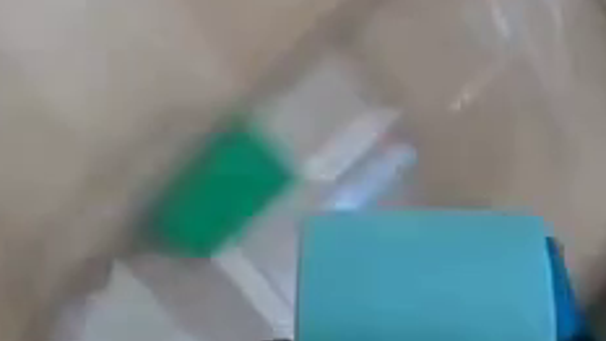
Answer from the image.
the green block at <235, 178>, width
Roughly is fine.
=> 2 cm
How much length does the green block at <235, 178> have?
(A) 4 cm (B) 7 cm
=> (A)
Tell me how far into the scene the green block at <235, 178> sits, measured from the camera.
(A) 5 cm (B) 11 cm (C) 23 cm
=> (C)
Depth to the light-blue block at <425, 292>, please.
(A) 10 cm (B) 19 cm
=> (A)
